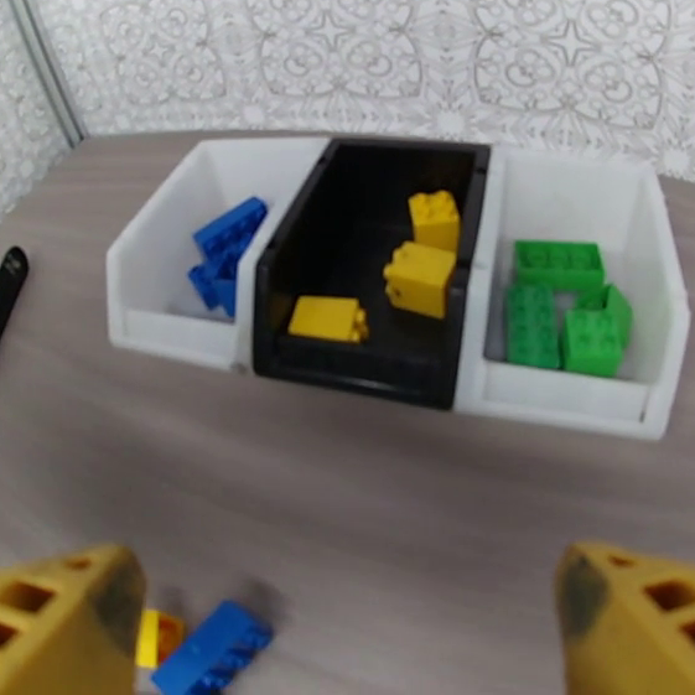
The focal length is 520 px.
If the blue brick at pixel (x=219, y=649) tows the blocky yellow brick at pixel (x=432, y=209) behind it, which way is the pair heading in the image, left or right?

Left.

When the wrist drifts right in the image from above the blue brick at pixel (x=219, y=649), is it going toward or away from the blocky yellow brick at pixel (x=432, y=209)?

Toward.

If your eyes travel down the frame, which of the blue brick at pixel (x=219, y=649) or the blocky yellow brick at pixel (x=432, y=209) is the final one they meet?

The blue brick.

